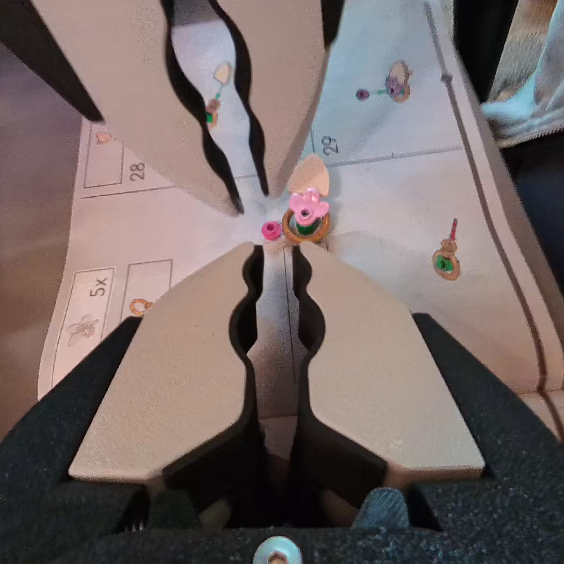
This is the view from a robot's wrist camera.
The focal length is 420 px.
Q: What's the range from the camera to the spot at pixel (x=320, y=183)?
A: about 0.170 m
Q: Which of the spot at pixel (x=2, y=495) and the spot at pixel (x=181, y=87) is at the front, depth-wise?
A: the spot at pixel (x=2, y=495)
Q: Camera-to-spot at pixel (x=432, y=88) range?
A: about 0.184 m
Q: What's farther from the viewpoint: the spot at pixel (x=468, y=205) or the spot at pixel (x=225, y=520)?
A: the spot at pixel (x=468, y=205)
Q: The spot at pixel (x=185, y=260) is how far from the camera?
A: about 0.168 m
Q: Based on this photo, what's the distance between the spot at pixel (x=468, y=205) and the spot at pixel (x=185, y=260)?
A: about 0.115 m
